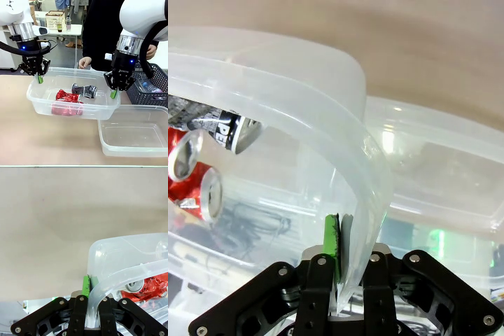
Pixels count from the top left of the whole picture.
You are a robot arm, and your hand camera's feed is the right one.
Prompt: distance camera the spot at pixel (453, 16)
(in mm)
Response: 202

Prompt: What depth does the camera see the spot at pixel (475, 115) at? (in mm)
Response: 260

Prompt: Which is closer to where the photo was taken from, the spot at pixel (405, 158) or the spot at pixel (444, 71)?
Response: spot at pixel (444, 71)

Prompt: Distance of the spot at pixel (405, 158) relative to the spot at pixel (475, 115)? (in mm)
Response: 106

